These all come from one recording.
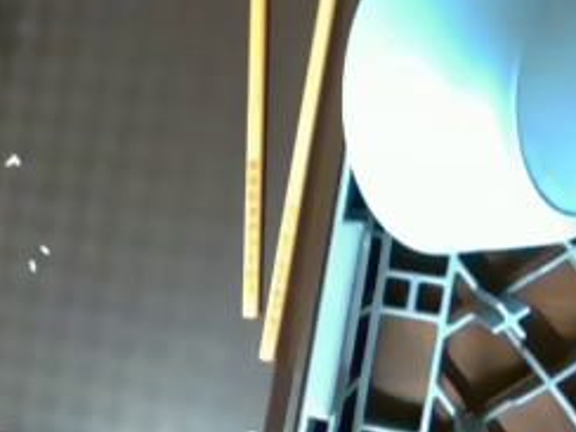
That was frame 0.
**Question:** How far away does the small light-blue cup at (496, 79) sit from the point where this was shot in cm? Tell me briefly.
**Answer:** 22.6 cm from the camera.

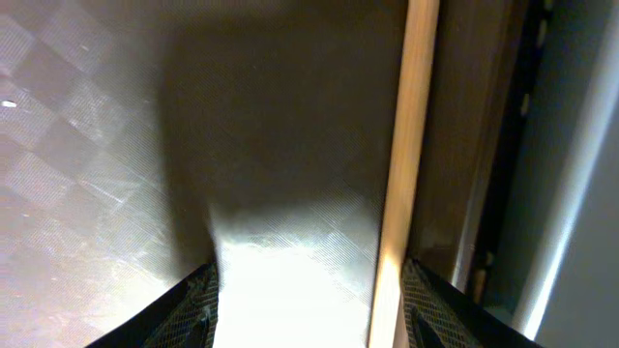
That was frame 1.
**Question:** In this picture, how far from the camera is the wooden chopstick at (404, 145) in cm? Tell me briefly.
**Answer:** Depth: 8.3 cm.

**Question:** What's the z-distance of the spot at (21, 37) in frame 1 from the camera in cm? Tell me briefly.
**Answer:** Looks like 6.9 cm.

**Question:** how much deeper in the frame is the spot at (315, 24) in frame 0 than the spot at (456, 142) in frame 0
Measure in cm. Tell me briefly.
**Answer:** The spot at (315, 24) in frame 0 is farther by 12.1 cm.

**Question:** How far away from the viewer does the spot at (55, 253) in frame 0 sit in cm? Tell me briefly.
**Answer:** That's 37.1 cm.

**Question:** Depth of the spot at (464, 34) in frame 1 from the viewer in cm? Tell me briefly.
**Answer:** Around 7.4 cm.

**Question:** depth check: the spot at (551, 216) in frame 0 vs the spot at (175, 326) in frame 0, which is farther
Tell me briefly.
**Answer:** The spot at (175, 326) in frame 0 is further.

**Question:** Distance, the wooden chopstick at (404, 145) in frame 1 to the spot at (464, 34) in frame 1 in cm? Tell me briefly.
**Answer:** Straight line: 3.0 cm.

